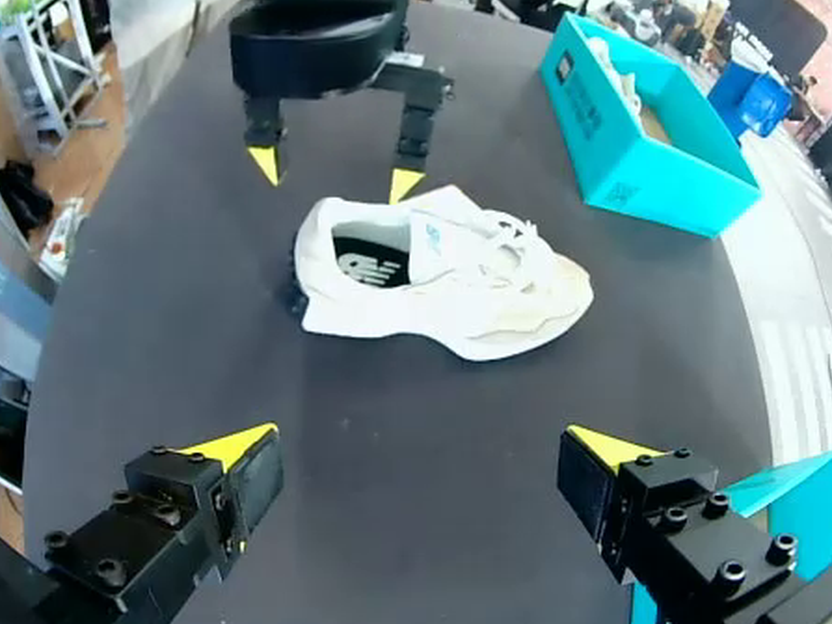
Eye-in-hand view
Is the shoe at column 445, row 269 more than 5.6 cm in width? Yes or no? Yes
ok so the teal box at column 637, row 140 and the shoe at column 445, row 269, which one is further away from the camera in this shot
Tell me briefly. The teal box.
